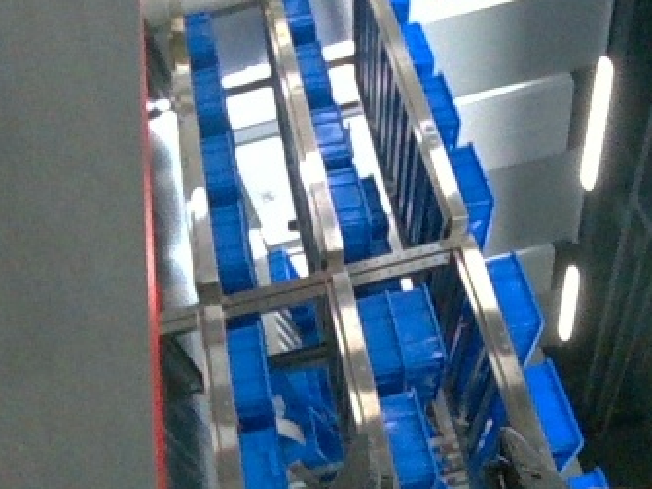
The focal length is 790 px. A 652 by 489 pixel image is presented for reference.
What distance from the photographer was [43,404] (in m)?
0.491

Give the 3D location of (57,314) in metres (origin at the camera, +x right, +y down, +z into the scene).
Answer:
(-0.186, 0.049, 0.552)

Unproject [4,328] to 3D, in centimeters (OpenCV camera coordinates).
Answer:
(-18.8, 5.0, 46.7)

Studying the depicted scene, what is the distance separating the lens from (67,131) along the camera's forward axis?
67.9 centimetres

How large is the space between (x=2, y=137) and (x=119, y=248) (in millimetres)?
206

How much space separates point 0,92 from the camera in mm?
562

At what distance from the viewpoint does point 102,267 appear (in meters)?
0.669

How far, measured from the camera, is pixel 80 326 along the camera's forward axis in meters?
0.587

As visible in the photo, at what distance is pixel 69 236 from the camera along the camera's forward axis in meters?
0.616

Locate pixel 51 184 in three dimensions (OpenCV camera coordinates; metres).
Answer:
(-0.209, -0.046, 0.610)

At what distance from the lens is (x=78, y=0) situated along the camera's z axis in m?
0.813

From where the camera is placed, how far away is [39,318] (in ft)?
1.710

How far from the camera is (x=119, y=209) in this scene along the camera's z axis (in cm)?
76.2
